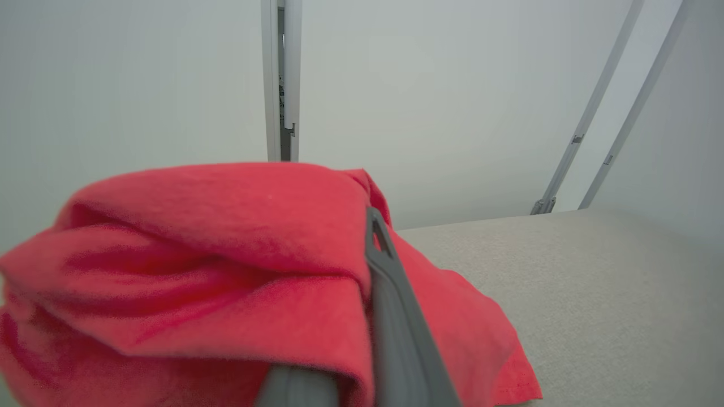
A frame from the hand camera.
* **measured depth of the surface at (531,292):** 44.5 cm
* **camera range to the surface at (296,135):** 67.8 cm
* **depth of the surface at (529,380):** 30.8 cm
